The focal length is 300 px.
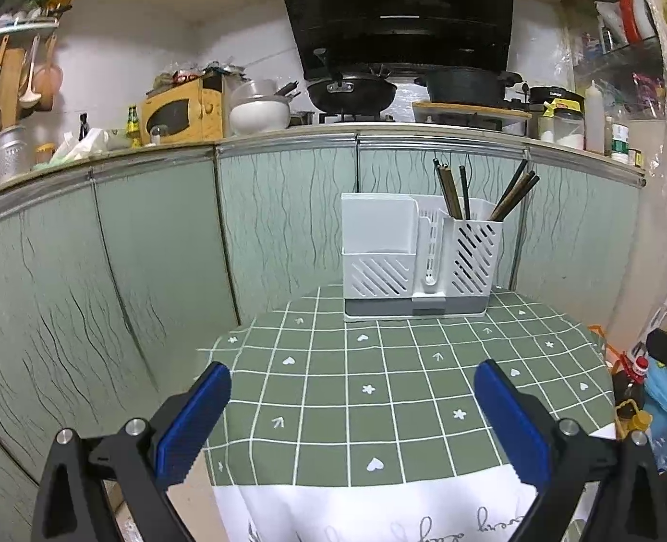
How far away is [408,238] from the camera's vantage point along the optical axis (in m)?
0.409

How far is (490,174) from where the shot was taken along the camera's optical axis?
648mm

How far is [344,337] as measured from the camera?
0.415 m

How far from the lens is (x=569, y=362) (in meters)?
0.310

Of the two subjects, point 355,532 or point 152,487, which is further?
point 355,532

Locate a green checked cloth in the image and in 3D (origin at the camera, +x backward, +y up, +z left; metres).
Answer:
(399, 389), at (-0.312, -0.135, -0.075)

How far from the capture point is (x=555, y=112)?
0.577 m

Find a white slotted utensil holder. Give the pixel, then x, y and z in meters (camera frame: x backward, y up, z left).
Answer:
(416,259), at (-0.416, 0.017, -0.120)

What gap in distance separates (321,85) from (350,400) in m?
0.938

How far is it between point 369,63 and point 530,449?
1.378 meters

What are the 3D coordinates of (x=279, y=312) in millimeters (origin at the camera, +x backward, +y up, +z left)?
(-479, -68, 89)

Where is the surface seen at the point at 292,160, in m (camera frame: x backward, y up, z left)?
(-0.778, 0.309, 0.116)

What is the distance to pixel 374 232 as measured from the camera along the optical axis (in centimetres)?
41.5

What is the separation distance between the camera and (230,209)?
889mm

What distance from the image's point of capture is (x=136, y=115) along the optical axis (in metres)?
0.953

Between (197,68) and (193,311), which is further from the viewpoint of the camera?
(197,68)

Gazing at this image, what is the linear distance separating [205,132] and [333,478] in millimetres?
1183

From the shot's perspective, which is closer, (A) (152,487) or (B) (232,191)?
(A) (152,487)

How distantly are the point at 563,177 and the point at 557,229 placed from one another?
0.146m

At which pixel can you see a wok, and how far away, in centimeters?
[351,93], 83.5 centimeters
